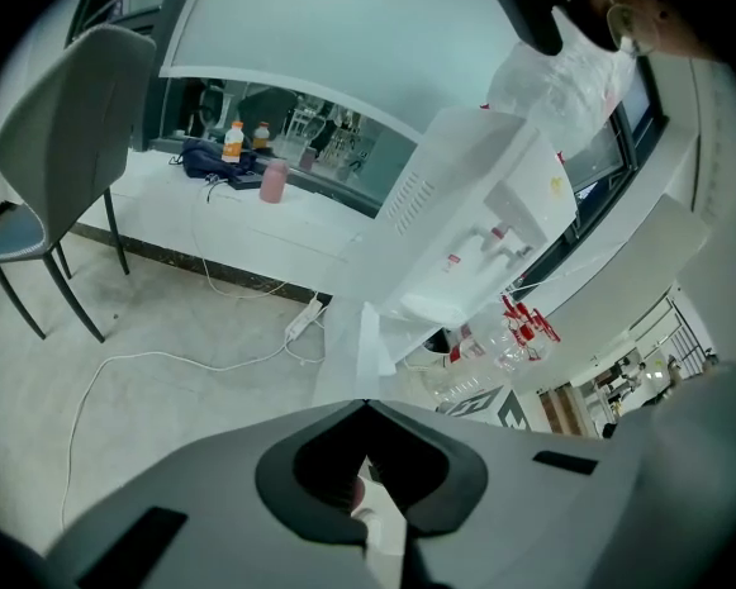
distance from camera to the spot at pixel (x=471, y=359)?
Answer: 29.0 inches
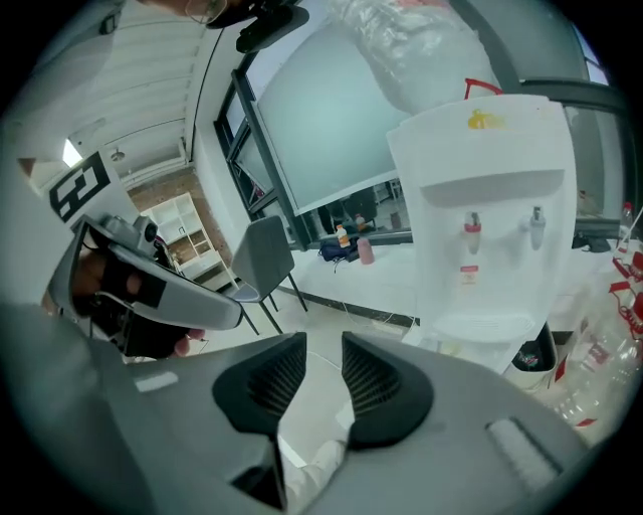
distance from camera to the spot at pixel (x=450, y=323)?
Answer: 9.9 inches
